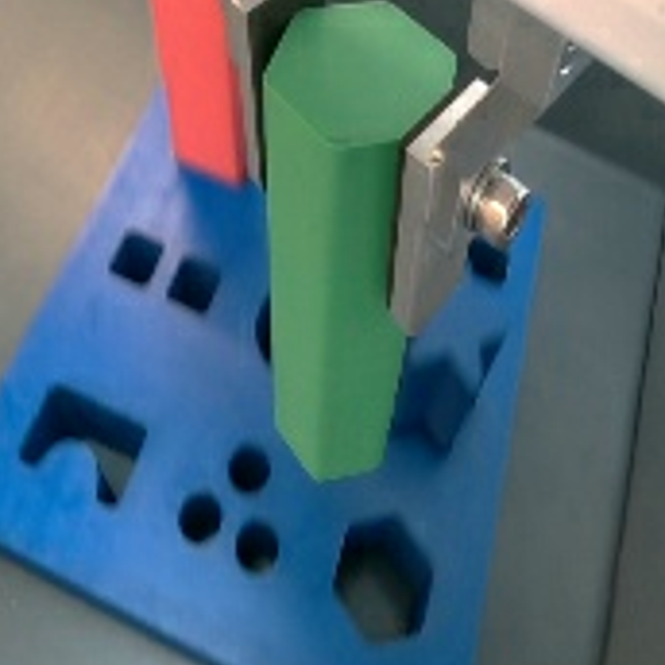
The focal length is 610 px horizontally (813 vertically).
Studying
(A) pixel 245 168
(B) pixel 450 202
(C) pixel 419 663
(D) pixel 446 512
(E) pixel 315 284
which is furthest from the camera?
(A) pixel 245 168

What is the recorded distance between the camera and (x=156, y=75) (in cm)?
42.7

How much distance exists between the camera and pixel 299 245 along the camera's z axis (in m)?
0.134

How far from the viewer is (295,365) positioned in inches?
6.43

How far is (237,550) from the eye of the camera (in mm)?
263

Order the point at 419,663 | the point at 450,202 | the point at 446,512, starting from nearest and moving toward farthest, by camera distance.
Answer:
the point at 450,202, the point at 419,663, the point at 446,512

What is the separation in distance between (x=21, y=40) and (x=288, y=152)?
39.9cm

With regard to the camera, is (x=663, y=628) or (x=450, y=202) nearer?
(x=450, y=202)

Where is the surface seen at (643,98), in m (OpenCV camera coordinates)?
(0.202, -0.114, 0.393)

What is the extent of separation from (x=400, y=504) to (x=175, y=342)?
4.77 inches

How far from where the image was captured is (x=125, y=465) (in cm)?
31.1

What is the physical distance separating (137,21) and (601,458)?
1.275 ft

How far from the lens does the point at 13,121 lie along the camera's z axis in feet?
1.317

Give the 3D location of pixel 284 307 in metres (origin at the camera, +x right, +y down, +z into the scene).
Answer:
(-0.012, -0.005, 0.154)

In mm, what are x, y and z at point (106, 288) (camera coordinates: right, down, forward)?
(-113, -17, 300)

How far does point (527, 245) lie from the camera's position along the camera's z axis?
331 millimetres

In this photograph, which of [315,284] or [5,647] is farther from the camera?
[5,647]

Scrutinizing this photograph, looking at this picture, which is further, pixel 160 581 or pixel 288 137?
pixel 160 581

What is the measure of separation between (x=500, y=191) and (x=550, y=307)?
286 mm

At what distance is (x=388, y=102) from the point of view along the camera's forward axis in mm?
118

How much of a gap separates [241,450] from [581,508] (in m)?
0.187

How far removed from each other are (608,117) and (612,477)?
18.7 cm

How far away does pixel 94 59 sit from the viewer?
42.8 centimetres
